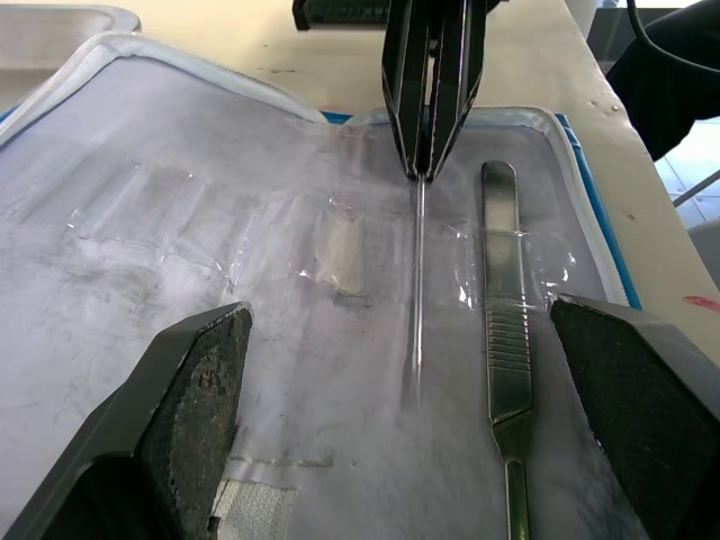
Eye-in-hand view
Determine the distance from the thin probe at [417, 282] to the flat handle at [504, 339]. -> 23 mm.
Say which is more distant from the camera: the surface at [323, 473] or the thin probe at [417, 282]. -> The thin probe at [417, 282].
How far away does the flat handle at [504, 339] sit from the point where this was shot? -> 95 mm.
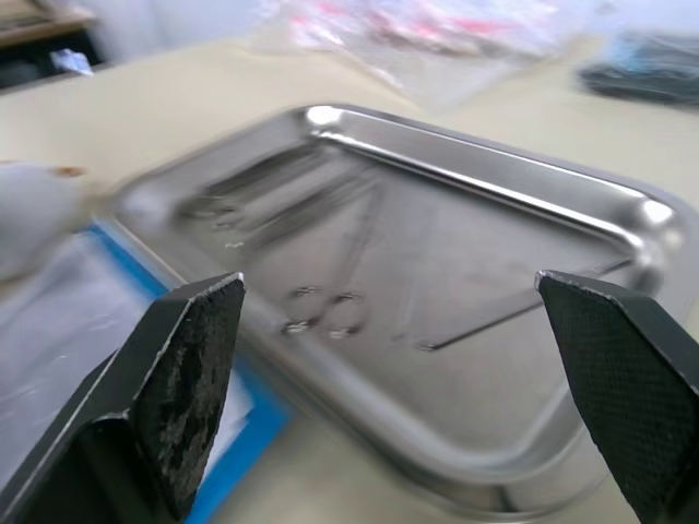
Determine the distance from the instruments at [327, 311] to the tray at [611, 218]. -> 160 mm.
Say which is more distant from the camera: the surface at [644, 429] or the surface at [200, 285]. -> The surface at [200, 285].
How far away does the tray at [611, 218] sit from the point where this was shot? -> 228 mm.
